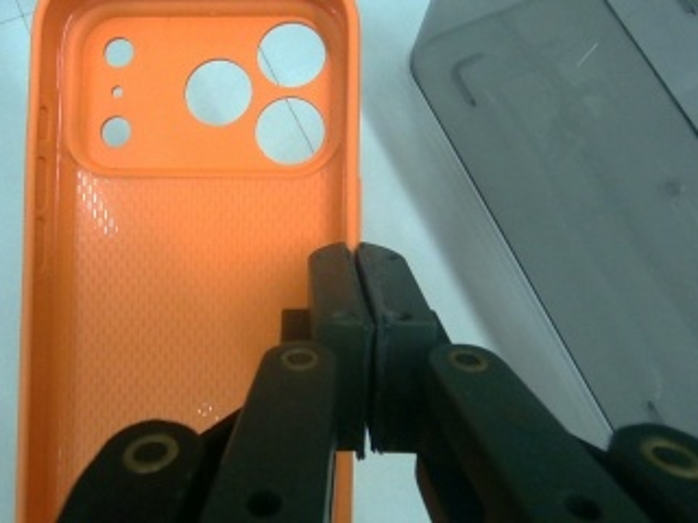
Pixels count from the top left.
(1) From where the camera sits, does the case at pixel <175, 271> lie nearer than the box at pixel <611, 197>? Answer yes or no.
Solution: yes
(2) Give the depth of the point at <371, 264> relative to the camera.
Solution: 8.8cm
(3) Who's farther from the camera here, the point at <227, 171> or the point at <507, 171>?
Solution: the point at <507, 171>
